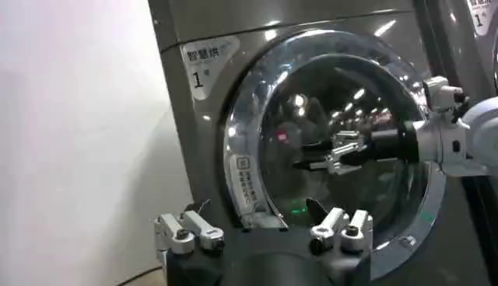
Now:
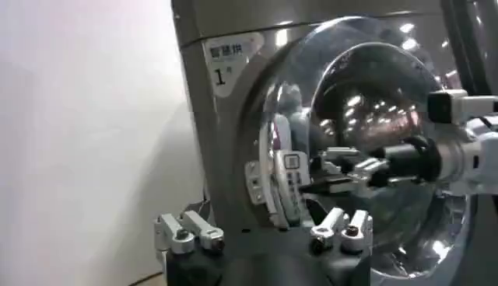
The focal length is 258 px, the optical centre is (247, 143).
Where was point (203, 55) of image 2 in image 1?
[181, 59]
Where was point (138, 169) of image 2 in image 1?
[129, 169]
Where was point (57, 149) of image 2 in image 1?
[48, 152]
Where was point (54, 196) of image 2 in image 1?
[47, 198]
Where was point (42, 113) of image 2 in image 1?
[31, 116]
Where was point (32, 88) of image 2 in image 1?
[20, 92]
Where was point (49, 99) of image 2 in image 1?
[38, 102]
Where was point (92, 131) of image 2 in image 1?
[83, 133]
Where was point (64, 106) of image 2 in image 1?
[53, 109]
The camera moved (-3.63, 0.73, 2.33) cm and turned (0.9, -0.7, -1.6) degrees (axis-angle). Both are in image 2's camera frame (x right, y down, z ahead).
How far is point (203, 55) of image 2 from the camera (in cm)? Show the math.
In image 1: (181, 59)
Lens distortion: small
Corrected for the turn = (181, 59) rotated by (-0.9, 0.7, 1.6) degrees = (187, 62)
Parallax in x = 187 − 203 = -16 px
Pixels from centre = 187 − 247 = -60 px
Depth = (focal length × move right − pixels from centre × move ahead) ÷ parallax = (258 × (-3.63) − (-60) × 2.33) ÷ (-16) = (-936.54 − (-139.8)) ÷ (-16) = -796.74 ÷ (-16) = 49.8 cm
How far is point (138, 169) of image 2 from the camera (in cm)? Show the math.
In image 1: (129, 169)
Lens distortion: small
Corrected for the turn = (129, 169) rotated by (-0.9, 0.7, 1.6) degrees = (132, 170)
Parallax in x = 132 − 138 = -6 px, too small to triangulate
Estimated depth ≈ 117.5 cm
